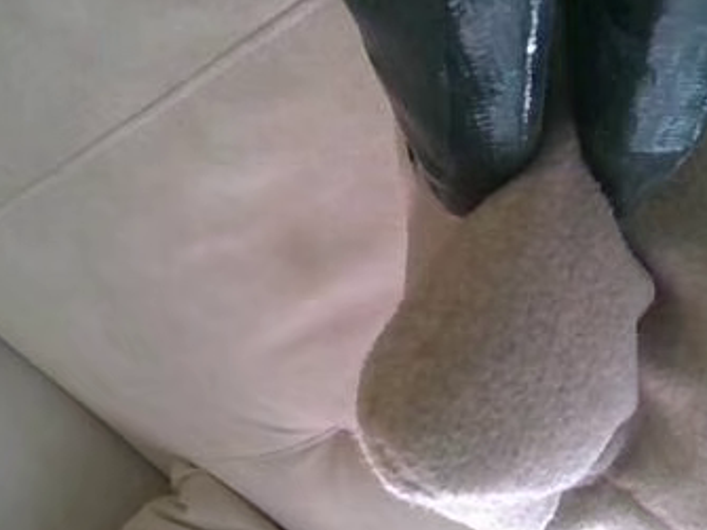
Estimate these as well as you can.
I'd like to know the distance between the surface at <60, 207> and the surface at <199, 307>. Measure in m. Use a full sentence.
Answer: The Euclidean distance from the surface at <60, 207> to the surface at <199, 307> measures 0.109 m.
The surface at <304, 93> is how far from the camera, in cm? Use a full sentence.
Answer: In camera coordinates, the surface at <304, 93> has a depth of 40.8 cm.
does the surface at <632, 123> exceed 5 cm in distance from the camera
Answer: Yes.
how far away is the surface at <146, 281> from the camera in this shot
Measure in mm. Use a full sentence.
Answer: The estimated depth of the surface at <146, 281> from the camera is 590 mm.
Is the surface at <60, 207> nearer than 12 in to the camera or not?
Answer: No.
